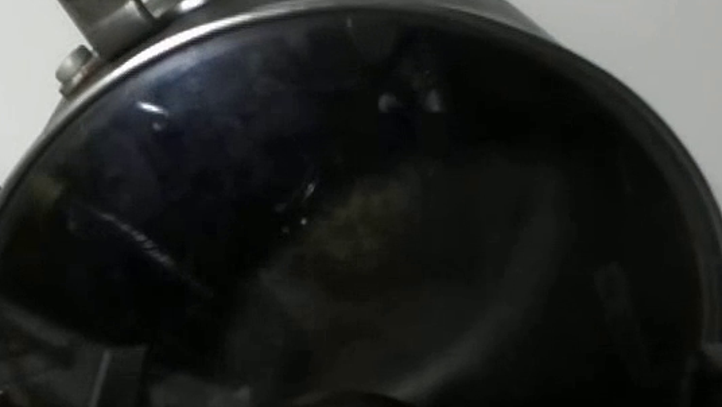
What depth does the camera see the surface at (513, 316) at? Report lengths in cm.
24.4 cm

Compute the depth of the surface at (617, 166) in camera coordinates. Report lengths in cm.
23.0 cm

Depth of the surface at (228, 283) from the viewer? Report lengths in cm.
23.0 cm

Camera distance of the surface at (450, 402)? Report lengths in cm.
25.0 cm

Give me the depth of the surface at (170, 340). Report lengths in cm.
23.4 cm

Let me check the distance from the surface at (664, 268) to the surface at (450, 402). Report lengths in cm.
6.0 cm

The surface at (460, 6) — depth? Report lengths in cm.
21.5 cm

What depth would a depth sensor at the camera report for the surface at (664, 268)? Report lengths in cm.
24.5 cm

